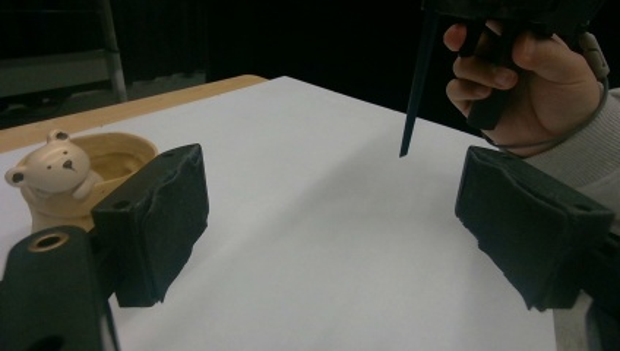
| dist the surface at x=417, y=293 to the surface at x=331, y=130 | 29.6 cm |
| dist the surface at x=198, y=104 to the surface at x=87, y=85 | 194.9 cm |
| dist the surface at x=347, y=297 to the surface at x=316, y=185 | 14.7 cm |
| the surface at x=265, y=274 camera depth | 24.1 cm |
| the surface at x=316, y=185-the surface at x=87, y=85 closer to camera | The surface at x=316, y=185 |
